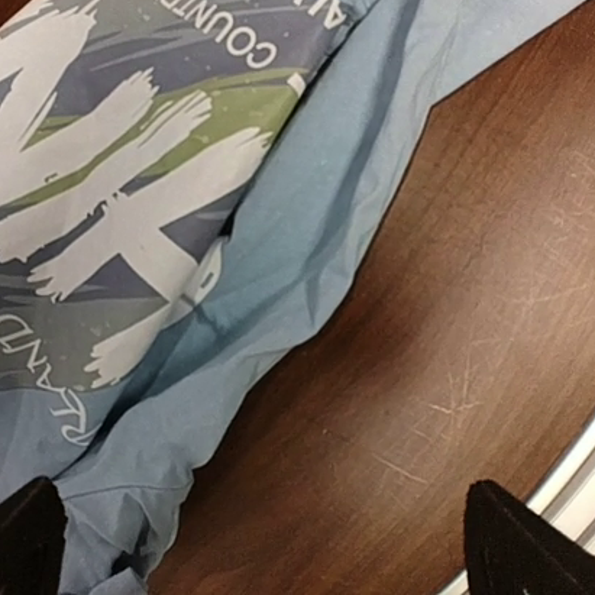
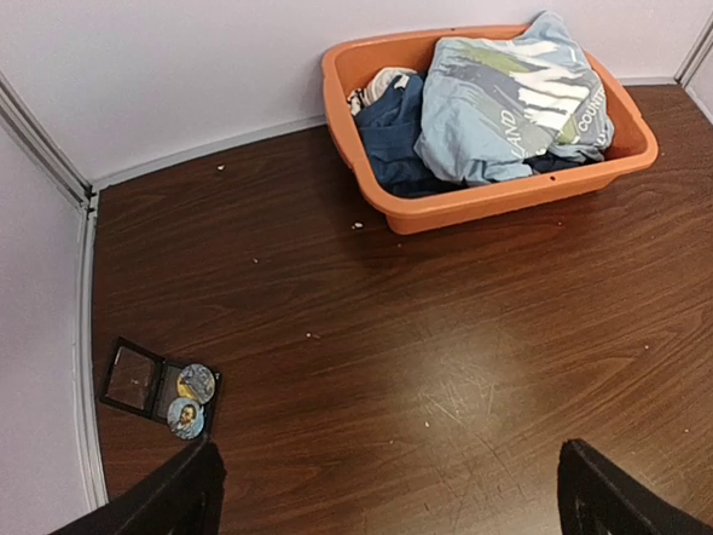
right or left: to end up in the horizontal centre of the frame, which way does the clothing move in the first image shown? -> right
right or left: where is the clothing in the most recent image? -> right
